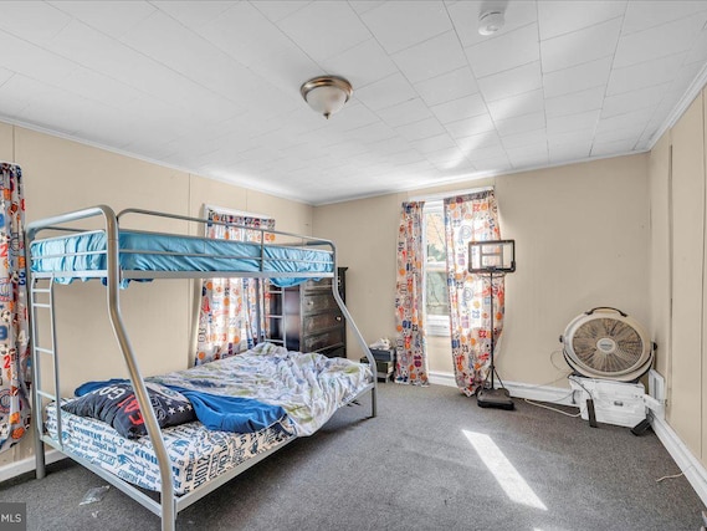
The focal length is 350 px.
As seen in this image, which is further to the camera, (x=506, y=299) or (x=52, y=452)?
(x=506, y=299)

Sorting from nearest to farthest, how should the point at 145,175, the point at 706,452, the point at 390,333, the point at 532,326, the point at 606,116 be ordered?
the point at 706,452 → the point at 606,116 → the point at 145,175 → the point at 532,326 → the point at 390,333

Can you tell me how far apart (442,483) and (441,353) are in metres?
2.10

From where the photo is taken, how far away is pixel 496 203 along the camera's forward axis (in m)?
3.79

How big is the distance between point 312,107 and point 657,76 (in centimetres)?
193

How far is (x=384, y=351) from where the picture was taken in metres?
4.24

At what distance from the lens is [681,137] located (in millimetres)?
2479

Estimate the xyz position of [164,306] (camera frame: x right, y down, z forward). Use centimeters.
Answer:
(-175, 38, 317)

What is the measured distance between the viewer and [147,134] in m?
2.57

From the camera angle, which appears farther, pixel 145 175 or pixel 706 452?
pixel 145 175

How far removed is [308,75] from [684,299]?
281cm

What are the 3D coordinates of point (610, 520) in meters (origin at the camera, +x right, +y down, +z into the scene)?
(1.33, 1.32, 1.89)

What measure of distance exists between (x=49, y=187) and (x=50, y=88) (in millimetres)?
837

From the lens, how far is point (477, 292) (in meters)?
3.86

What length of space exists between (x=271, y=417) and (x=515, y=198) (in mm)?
3197

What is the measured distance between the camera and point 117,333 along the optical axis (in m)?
1.50

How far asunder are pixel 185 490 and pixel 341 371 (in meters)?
1.71

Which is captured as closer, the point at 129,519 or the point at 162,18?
the point at 162,18

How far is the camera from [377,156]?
317cm

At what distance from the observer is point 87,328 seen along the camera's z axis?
2.59m

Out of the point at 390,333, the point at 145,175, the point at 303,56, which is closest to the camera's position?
the point at 303,56

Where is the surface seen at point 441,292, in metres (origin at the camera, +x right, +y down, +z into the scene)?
(1.07, 0.33, 4.34)

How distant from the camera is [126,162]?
9.53ft
